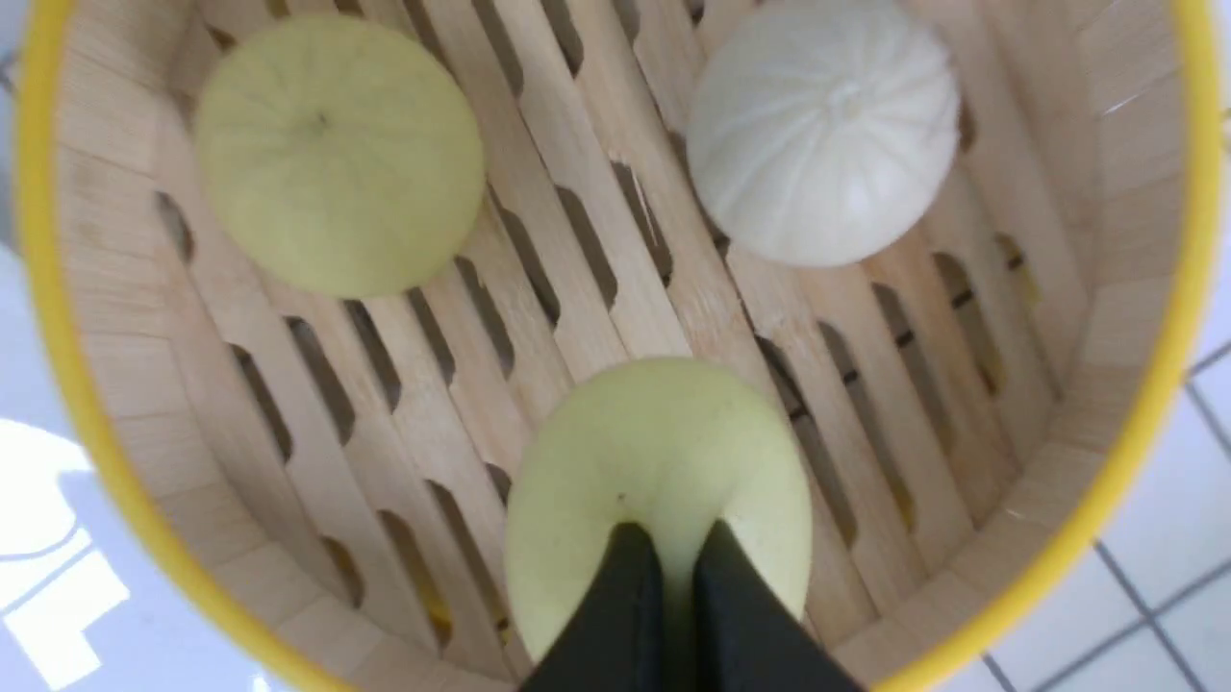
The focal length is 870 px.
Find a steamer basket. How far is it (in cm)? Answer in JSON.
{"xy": [305, 424], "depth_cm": 20.6}
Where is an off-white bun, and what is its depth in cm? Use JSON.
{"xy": [660, 453], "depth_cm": 11.7}
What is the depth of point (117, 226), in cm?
18.5
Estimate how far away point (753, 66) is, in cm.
16.1
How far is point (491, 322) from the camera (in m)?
0.207
